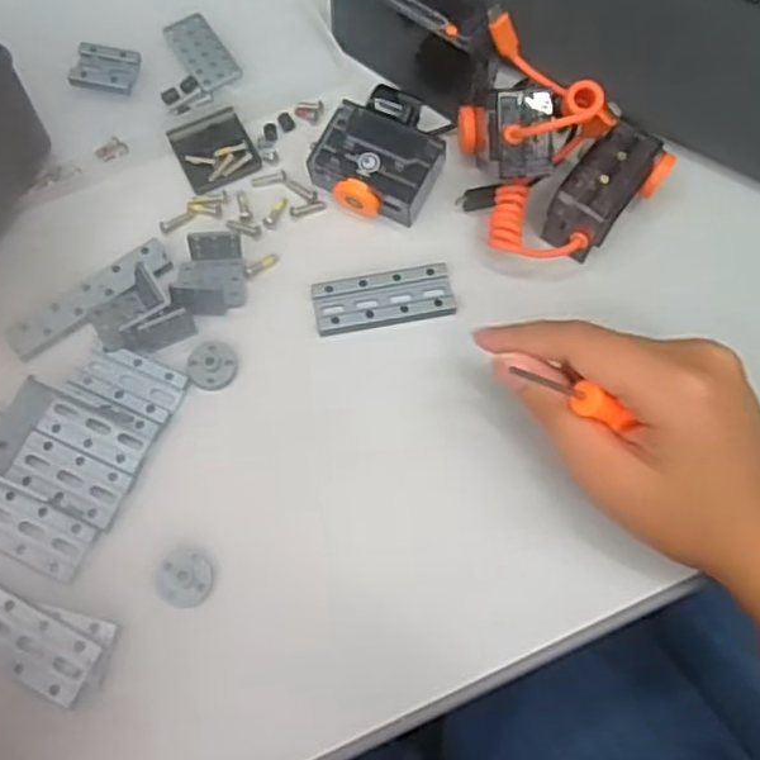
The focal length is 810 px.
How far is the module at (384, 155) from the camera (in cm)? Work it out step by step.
Endpoints: (409, 95), (350, 209)
Physical span ≈ 6.4 cm
Span in the image = sqrt((409 - 350)^2 + (209 - 95)^2) = 128 px
Depth = focal length * physical span / span in the image = 810 * 6.4 / 128 = 40.5 cm
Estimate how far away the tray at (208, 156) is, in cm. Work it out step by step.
Endpoints: (180, 165), (249, 135)
Physical span ≈ 3.9 cm
Span in the image = sqrt((249 - 180)^2 + (165 - 135)^2) = 75 px
Depth = focal length * physical span / span in the image = 810 * 3.9 / 75 = 42.1 cm
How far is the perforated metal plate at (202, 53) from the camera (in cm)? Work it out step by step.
Endpoints: (177, 20), (227, 86)
Physical span ≈ 4.5 cm
Span in the image = sqrt((227 - 177)^2 + (86 - 20)^2) = 83 px
Depth = focal length * physical span / span in the image = 810 * 4.5 / 83 = 43.9 cm
